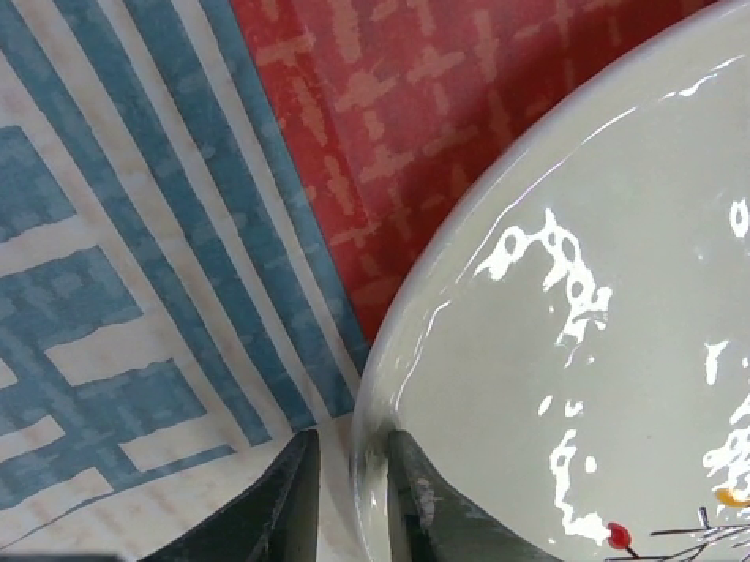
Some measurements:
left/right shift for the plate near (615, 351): Right 62 millimetres.
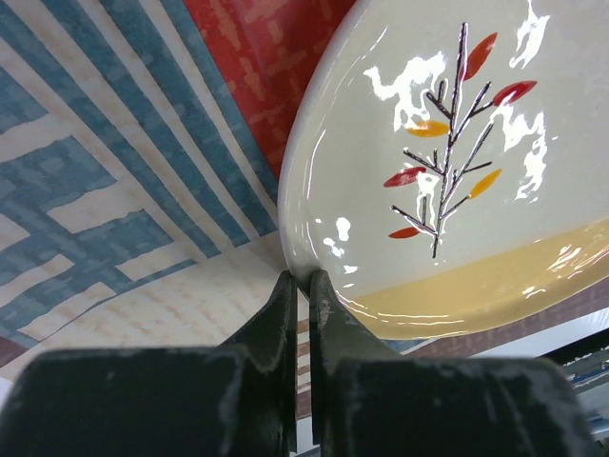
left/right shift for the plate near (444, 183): Right 51 millimetres.
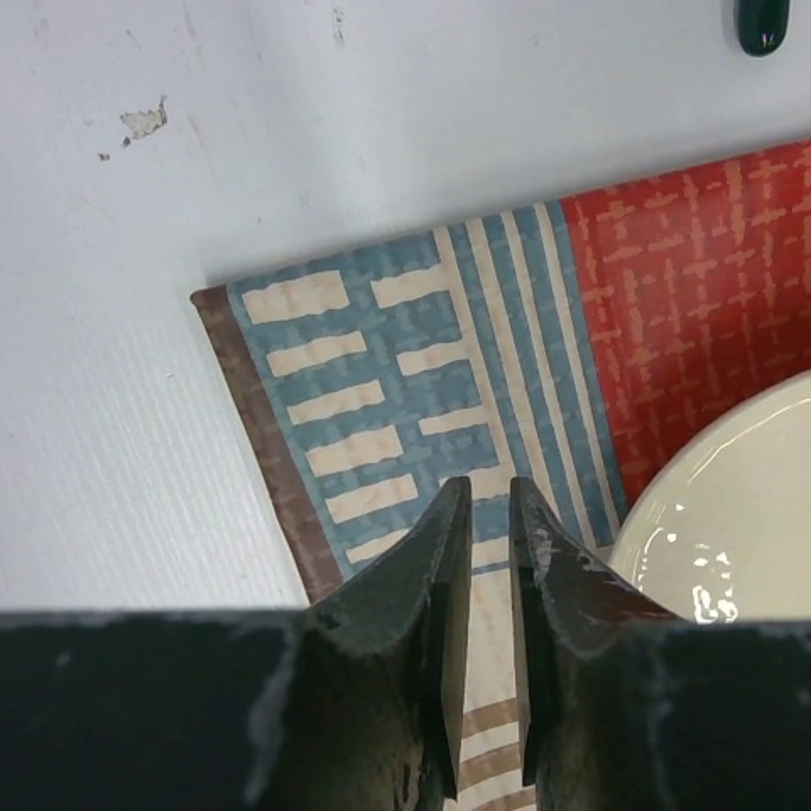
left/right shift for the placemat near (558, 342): Right 23 millimetres.
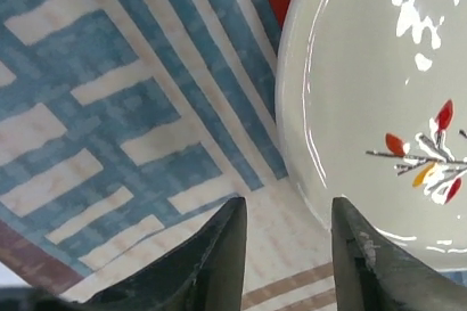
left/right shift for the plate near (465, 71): Right 60 millimetres.
